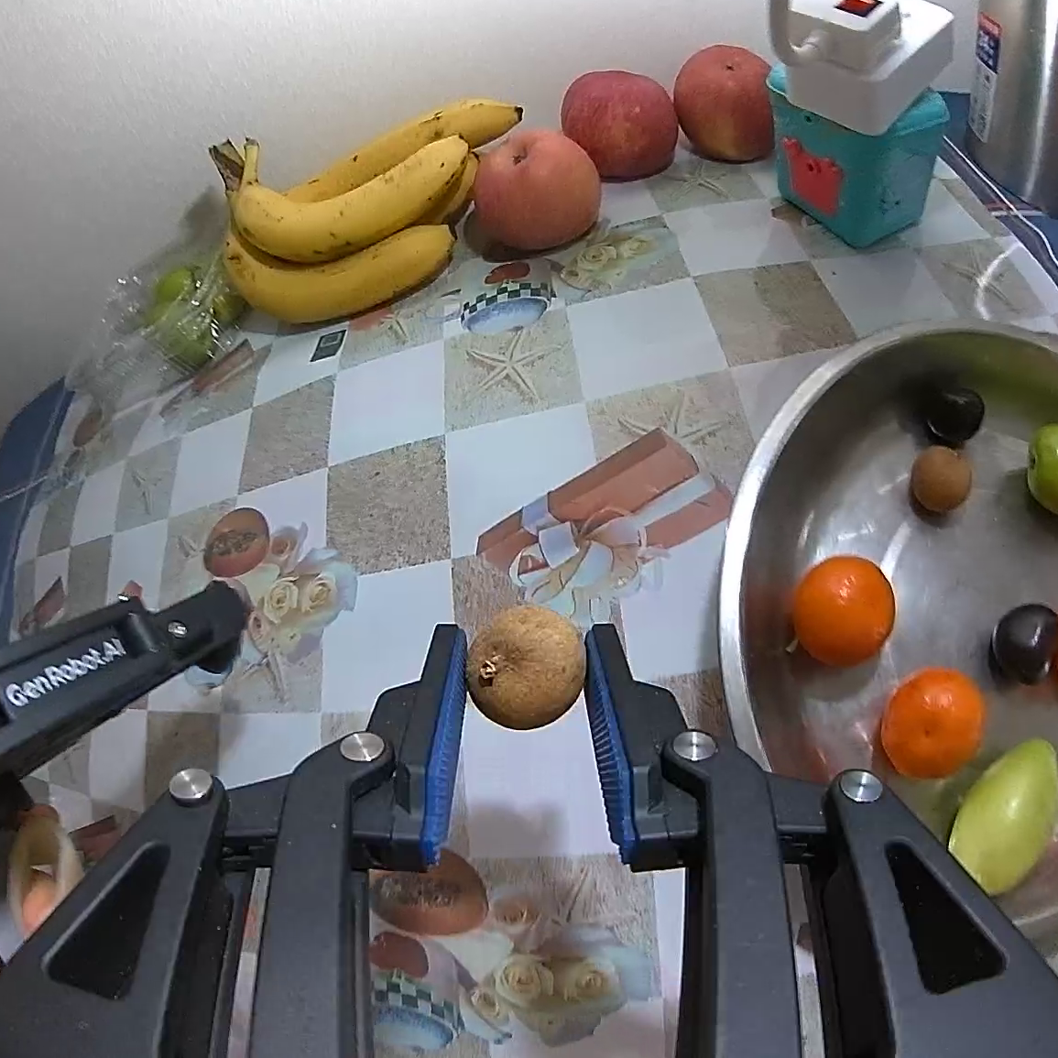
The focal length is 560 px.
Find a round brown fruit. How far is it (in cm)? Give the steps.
Pixel: (523, 662)
Endpoints: (525, 606), (525, 729)
Apparent size = 729 - 606 = 123 px
Real size ≈ 2.6 cm
Depth = focal length · real size / apparent size = 560 · 2.6 / 123 = 11.8 cm
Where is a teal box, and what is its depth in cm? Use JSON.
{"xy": [865, 187], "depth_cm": 20.0}
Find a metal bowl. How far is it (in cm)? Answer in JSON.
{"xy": [823, 489], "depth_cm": 18.7}
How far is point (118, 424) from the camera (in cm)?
38.4
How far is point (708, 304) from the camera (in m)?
0.245
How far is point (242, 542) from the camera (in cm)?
27.6
